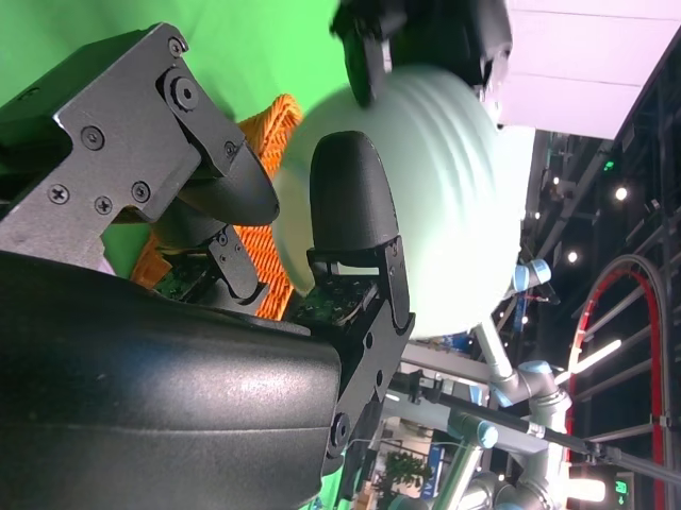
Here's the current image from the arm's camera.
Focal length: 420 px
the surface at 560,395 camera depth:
5.3 feet
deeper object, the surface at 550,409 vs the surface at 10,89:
the surface at 550,409
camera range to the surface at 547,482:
4.9 feet
